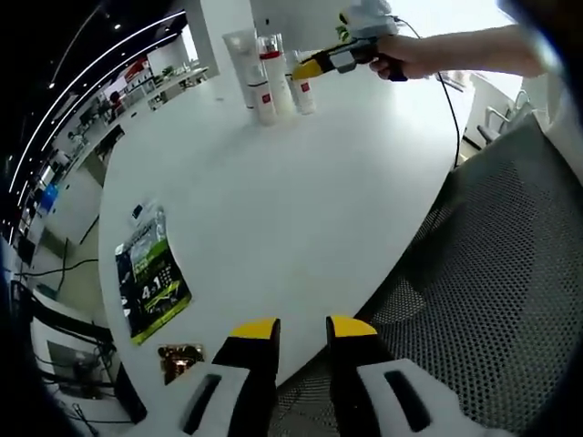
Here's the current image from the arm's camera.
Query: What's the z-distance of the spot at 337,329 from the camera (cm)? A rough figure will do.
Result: ~9 cm
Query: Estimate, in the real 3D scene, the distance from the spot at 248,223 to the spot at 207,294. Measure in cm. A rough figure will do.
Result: ~8 cm
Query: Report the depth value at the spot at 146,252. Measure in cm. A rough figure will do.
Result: ~19 cm
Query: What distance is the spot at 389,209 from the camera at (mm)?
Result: ~189 mm
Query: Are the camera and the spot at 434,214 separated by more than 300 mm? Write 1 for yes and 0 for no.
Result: 0
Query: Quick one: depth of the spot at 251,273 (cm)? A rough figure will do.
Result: ~17 cm
